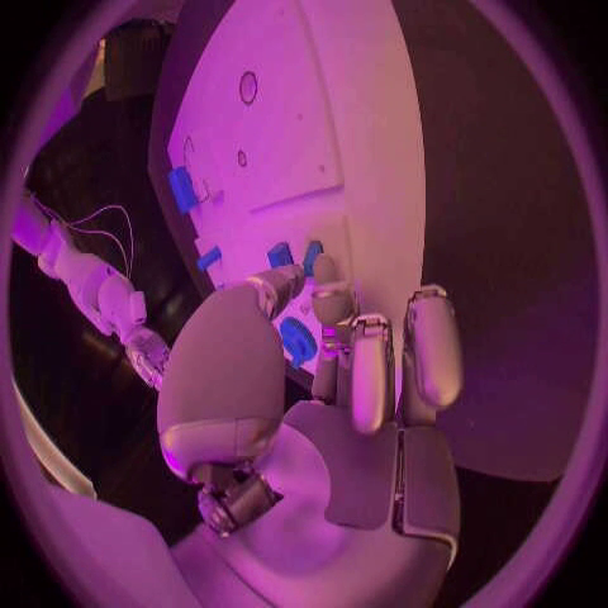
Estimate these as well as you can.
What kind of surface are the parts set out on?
They are on a pale board on a light-coloured table, lit with purple light.

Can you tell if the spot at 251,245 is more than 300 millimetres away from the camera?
no

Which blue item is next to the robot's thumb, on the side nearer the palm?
a round, gear-like blue piece

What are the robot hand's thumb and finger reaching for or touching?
small blue pieces on the board

